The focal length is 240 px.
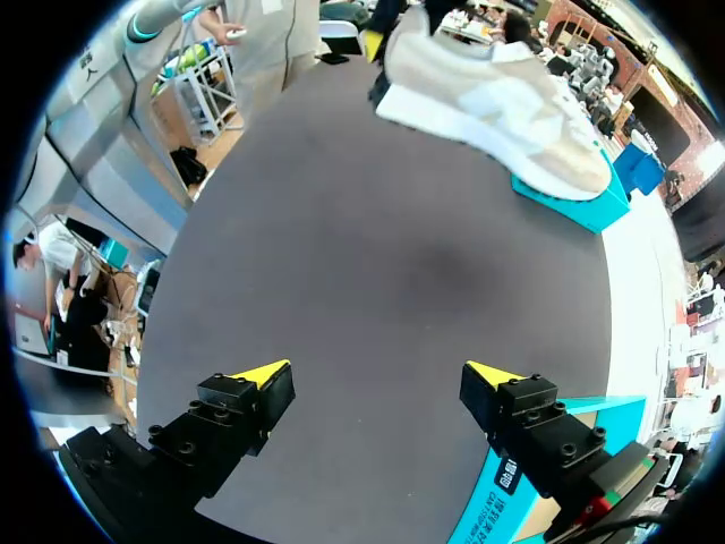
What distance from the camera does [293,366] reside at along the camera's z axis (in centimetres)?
30.1

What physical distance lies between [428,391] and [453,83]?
35.7 cm

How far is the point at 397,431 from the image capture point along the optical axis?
28.3 centimetres

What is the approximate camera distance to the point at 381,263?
35.7cm

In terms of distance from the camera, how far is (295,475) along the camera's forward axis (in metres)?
0.247

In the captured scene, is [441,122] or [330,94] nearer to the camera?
[441,122]

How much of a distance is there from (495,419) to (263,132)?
63.0 cm

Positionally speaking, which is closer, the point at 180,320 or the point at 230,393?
the point at 230,393

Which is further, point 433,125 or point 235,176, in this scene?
point 235,176

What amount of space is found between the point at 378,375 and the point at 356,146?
422 millimetres

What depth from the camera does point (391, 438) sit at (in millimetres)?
279

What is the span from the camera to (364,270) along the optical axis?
1.153ft

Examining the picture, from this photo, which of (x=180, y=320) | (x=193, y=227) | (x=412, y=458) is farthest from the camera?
(x=193, y=227)

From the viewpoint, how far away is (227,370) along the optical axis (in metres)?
0.287

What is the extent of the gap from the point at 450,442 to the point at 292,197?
47.3 cm

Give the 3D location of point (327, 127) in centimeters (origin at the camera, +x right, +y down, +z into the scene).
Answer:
(-11.3, -33.9, 44.9)

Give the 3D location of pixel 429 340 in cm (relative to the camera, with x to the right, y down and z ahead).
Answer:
(7.3, 8.8, 32.6)

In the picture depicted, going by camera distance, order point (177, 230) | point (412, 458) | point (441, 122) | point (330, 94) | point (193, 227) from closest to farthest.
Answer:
point (441, 122), point (412, 458), point (193, 227), point (330, 94), point (177, 230)

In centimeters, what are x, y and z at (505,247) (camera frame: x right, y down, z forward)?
(22.9, -5.6, 38.3)

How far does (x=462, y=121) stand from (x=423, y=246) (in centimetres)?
21.8

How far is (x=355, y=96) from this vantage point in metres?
0.500

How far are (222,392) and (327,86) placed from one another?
29.81 inches

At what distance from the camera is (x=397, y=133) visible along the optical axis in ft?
1.491
